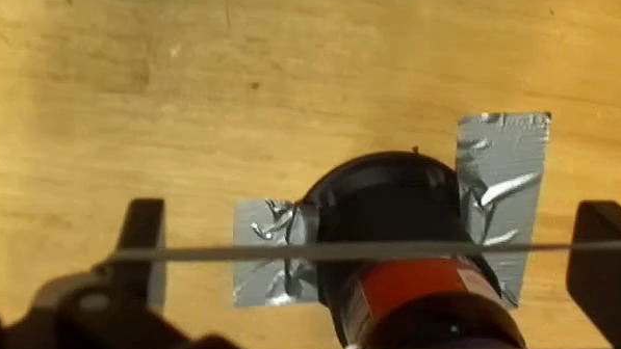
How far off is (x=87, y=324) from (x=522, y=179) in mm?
360

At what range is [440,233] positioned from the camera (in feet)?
1.28

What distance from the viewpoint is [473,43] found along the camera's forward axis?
0.39 metres

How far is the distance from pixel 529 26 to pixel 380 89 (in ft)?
0.26

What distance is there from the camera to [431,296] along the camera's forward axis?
0.33 m

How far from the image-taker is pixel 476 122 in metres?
0.41

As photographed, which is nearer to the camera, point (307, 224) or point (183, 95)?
point (183, 95)

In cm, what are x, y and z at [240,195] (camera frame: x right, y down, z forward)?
(-3.8, 1.1, 41.1)

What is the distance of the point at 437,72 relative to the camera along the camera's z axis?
394mm

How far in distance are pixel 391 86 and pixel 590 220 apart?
24.0 centimetres

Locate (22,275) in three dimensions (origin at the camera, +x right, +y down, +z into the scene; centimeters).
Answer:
(-16.0, 5.7, 41.5)

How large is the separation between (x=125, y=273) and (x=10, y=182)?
295 mm

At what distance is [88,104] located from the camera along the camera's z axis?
14.69 inches

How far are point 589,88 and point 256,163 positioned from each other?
17.6 centimetres

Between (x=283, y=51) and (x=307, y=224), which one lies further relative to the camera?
(x=307, y=224)

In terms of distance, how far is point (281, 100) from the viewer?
1.272 ft

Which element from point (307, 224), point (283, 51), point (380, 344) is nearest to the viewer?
point (380, 344)

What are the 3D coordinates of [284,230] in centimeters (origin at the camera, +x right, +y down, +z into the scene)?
(-1.5, 3.0, 42.4)

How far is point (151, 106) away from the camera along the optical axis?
0.38 metres

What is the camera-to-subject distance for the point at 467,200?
0.43 metres

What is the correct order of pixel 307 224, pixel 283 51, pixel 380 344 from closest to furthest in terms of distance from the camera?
pixel 380 344, pixel 283 51, pixel 307 224

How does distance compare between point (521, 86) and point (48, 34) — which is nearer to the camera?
point (48, 34)

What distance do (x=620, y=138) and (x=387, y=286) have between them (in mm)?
166
